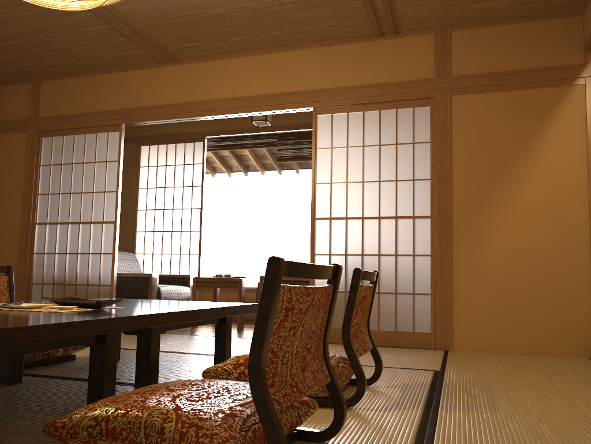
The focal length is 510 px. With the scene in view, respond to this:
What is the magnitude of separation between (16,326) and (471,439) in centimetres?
139

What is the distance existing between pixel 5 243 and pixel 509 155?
477cm

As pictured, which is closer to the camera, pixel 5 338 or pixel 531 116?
pixel 5 338

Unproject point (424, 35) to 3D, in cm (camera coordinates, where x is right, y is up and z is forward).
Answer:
(103, 156, 407)

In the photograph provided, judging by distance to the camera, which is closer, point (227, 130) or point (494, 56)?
point (494, 56)

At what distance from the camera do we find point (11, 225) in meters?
5.17

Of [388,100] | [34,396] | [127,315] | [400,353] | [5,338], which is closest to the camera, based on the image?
[5,338]

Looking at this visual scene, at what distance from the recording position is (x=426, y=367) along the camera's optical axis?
3.00 meters

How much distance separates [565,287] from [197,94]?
11.2ft

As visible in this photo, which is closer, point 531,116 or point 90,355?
point 90,355

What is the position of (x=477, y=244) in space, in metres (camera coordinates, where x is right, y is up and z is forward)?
(1.35, -0.09, 3.80)

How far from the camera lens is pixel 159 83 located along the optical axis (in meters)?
4.79

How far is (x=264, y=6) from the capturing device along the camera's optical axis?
3788 mm

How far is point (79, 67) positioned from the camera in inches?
195

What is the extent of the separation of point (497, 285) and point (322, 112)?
1954mm

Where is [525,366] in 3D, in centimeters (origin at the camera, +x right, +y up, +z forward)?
(139, -81, 309)

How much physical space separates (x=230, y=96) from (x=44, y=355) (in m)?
2.71

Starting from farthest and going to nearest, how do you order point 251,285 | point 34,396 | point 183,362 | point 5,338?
point 251,285, point 183,362, point 34,396, point 5,338

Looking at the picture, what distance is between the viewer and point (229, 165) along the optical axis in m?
8.12

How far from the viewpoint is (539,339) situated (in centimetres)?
361

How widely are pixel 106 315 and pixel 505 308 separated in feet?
9.60

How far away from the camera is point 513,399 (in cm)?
221

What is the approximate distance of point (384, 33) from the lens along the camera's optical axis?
13.6 feet
